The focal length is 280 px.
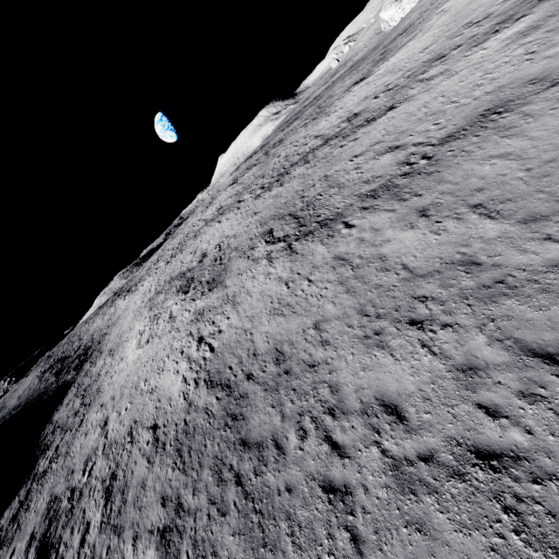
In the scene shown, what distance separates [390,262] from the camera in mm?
12344

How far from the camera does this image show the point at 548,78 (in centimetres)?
1352

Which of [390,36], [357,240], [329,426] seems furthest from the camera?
[390,36]

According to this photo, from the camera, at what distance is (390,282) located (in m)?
11.6

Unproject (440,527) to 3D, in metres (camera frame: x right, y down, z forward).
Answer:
(3.50, 5.38, 6.07)

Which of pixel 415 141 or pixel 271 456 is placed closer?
pixel 271 456

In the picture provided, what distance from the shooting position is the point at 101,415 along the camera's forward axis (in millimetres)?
22500

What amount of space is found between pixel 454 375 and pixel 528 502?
2896 mm

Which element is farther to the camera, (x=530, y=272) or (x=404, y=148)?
(x=404, y=148)

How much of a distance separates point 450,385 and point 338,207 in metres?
13.6

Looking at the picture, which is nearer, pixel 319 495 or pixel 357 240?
pixel 319 495

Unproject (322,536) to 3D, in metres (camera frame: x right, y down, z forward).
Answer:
(1.12, 6.68, 7.25)

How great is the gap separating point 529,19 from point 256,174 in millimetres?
37524

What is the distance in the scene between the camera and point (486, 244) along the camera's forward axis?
32.8ft

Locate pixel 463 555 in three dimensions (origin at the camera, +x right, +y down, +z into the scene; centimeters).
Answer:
(370, 556, 562)

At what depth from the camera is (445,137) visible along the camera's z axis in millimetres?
15961

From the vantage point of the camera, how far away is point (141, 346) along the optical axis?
1095 inches

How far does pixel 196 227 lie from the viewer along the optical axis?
2221 inches

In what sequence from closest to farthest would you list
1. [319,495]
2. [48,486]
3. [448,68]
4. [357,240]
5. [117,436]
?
[319,495]
[357,240]
[117,436]
[48,486]
[448,68]

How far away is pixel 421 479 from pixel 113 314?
63.4 meters

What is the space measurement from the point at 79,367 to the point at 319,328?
4666 centimetres

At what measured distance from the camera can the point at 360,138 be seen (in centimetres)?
2466

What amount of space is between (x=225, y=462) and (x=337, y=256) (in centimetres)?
1077
